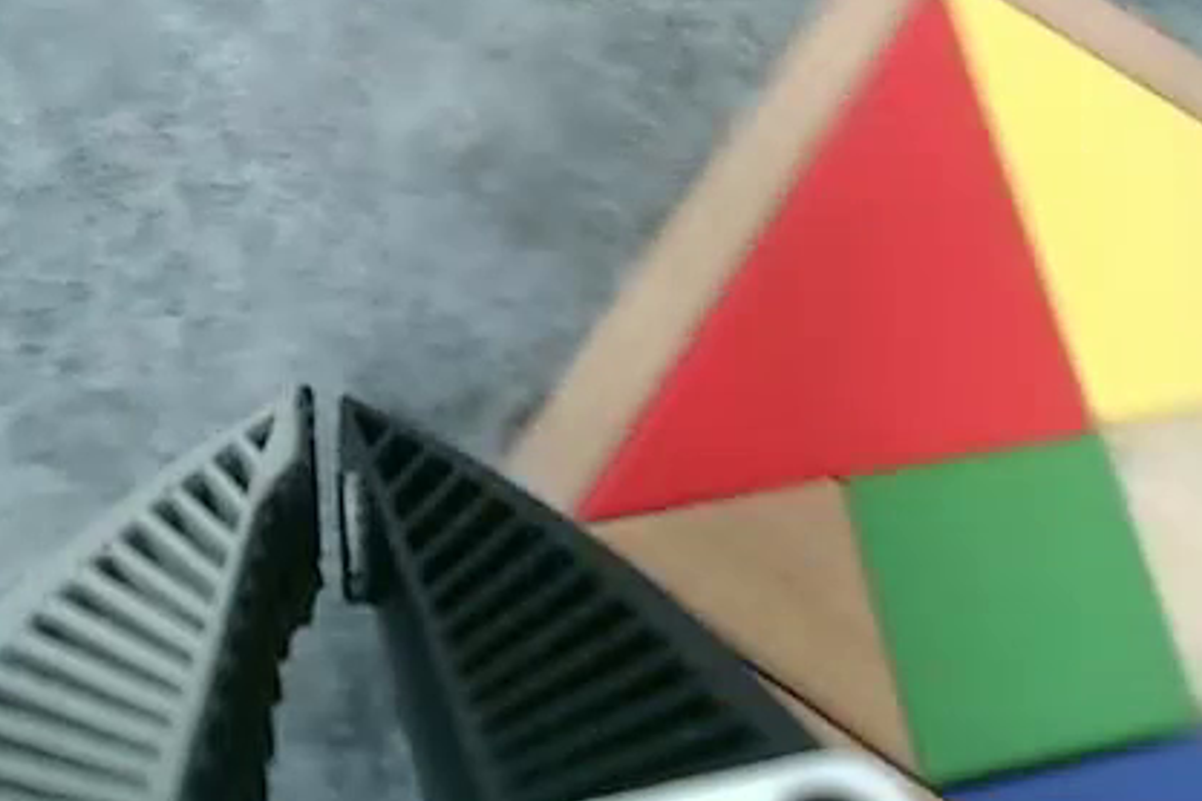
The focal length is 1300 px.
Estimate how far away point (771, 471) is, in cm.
15.9
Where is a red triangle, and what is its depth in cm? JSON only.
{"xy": [880, 332], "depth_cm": 16.5}
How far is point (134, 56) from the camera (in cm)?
17.6
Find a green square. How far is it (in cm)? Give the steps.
Pixel: (1030, 646)
Opposite edges: (885, 640), (1146, 570)
Apparent size = √((1146 − 885)² + (640 − 570)²) = 270 px
Actual size ≈ 3.3 cm
Distance = focal length × actual size / apparent size = 1300 × 3.3 / 270 = 15.9 cm
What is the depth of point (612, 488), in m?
0.158
